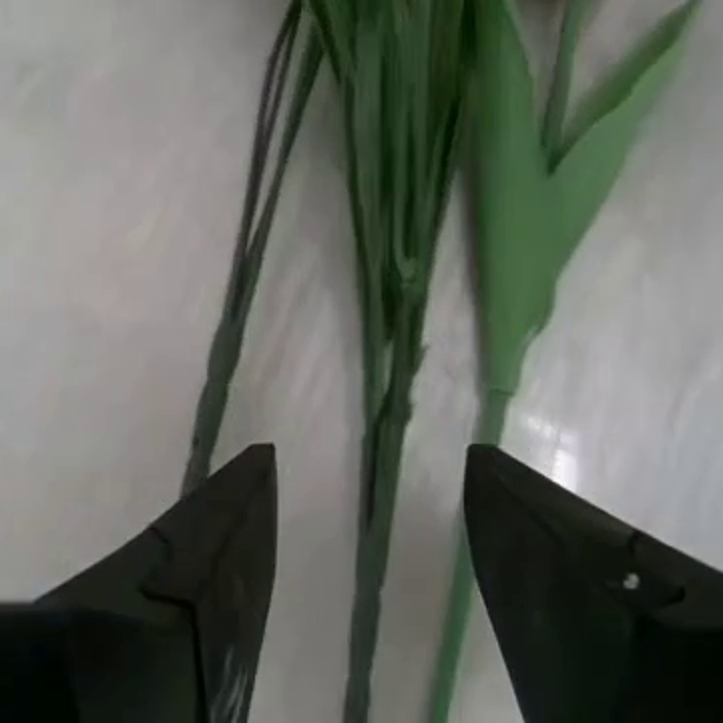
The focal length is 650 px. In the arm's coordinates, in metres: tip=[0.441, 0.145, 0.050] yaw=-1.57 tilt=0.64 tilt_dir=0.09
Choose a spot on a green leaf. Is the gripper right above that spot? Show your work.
Green leaf: at (617, 107)
Going straight down, the gripper lands at: (369, 495)
Offset right in the image ≈ 0.065 m
Offset up in the image ≈ 0.096 m
Image right, in the arm's axes = (cos(yaw), sin(yaw)) = (cos(-1.57), sin(-1.57)) = (0.001, -1.000)
Image up, in the arm's axes = (-sin(yaw), cos(yaw)) = (1.000, 0.001)
Move = offset right · image right + offset up · image up = 0.065 · (0.001, -1.000) + 0.096 · (1.000, 0.001) = (0.096, -0.065) m
Goal = tip + move = (0.441, 0.145) + (0.096, -0.065) = (0.537, 0.080) m
Distance to move = √(0.096² + (-0.065)²) = 0.116 m
Lined up (within 0.02 m)? 0.116 ≥ 0.02, so no
